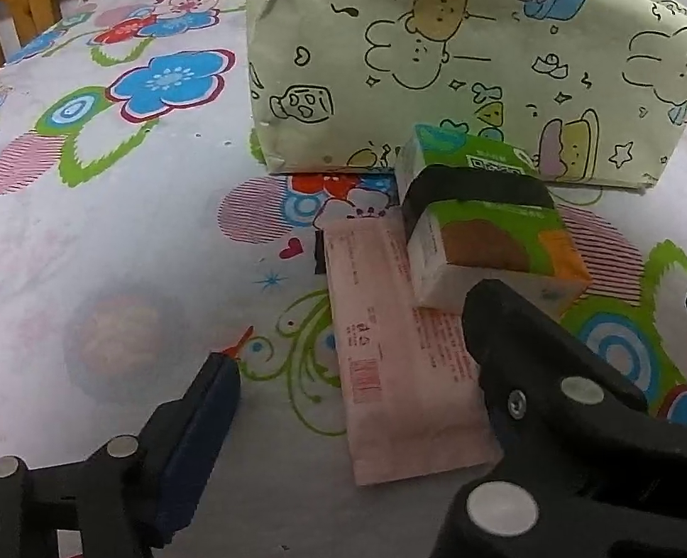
Query: i need the depth for the surface at (360, 247)
A rough figure will do. Answer in a sentence.
Result: The surface at (360, 247) appears at a camera distance of 145 millimetres.
Query: What's the distance to the pink packet @ (397, 355) from the camera position? A rough figure will do. Tell me briefly.
Result: The scene depth at the pink packet @ (397, 355) is 121 millimetres.
Query: Say whether the surface at (111, 430) sits closer to the lens than the surface at (669, 524) does.
Result: No
